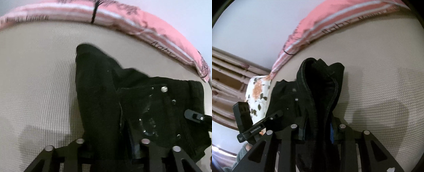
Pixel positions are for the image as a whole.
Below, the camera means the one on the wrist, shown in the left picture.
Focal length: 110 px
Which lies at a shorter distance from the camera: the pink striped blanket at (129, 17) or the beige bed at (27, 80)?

beige bed

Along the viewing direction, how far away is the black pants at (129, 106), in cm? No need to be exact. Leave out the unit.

13

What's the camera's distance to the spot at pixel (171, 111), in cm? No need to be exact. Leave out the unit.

14

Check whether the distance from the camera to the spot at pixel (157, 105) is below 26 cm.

yes

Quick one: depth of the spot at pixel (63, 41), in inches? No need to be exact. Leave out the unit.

8

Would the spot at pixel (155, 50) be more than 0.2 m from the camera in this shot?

yes

